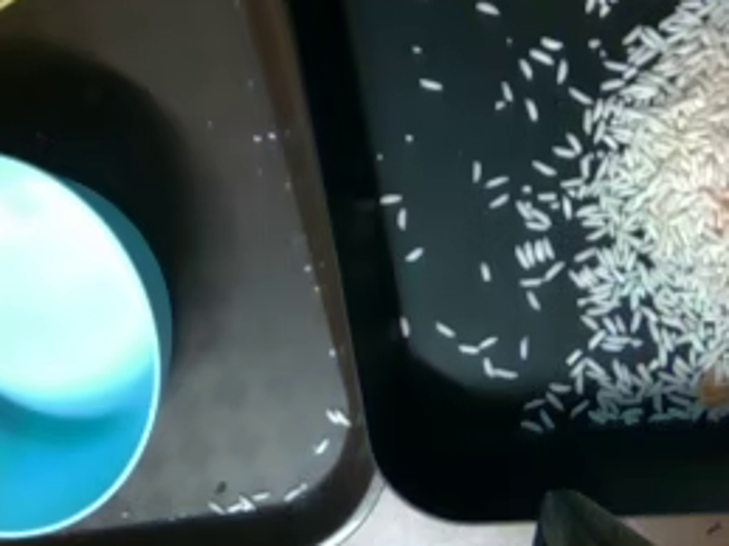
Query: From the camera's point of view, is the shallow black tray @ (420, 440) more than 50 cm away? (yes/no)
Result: no
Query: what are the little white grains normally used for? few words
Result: cooking and eating
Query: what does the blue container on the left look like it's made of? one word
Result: plastic
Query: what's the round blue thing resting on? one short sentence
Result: It's sitting in a dark, shallow tray.
